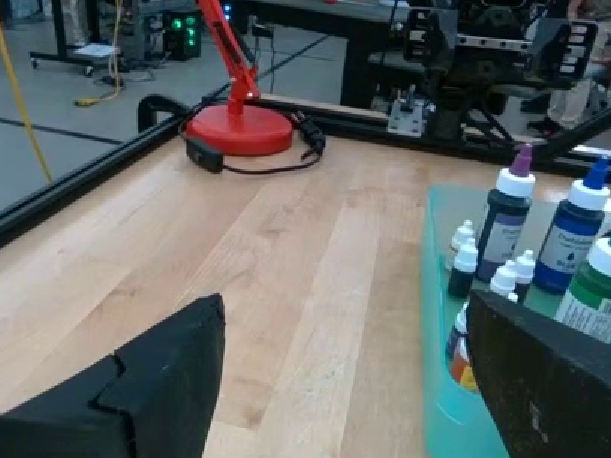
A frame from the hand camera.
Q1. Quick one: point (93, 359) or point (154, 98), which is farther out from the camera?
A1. point (154, 98)

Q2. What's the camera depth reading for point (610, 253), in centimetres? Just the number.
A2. 26.4

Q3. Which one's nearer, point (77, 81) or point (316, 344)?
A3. point (316, 344)

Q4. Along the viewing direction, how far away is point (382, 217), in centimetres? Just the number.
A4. 50.9

